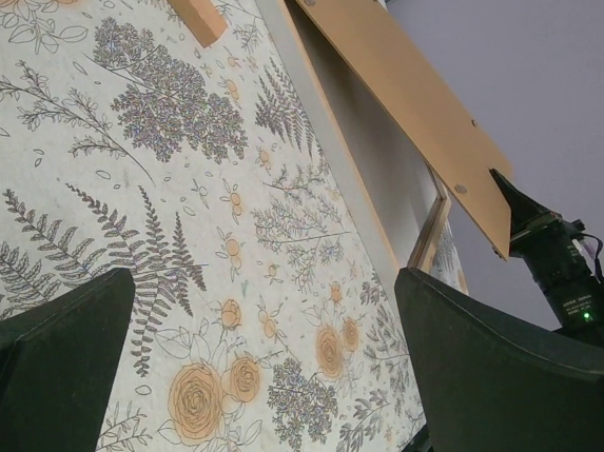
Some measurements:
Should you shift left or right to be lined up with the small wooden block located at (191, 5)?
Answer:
left
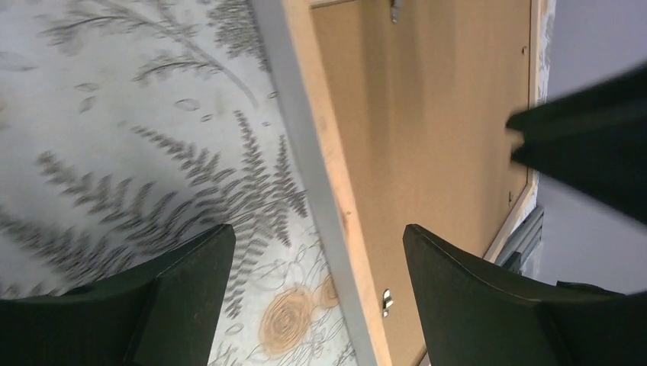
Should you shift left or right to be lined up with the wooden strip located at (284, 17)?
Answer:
left
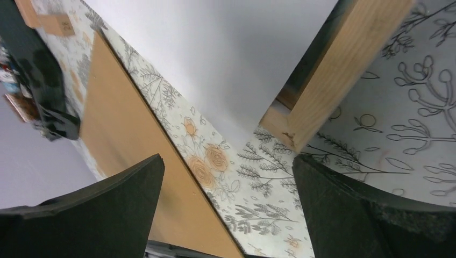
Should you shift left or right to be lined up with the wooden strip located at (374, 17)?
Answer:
right
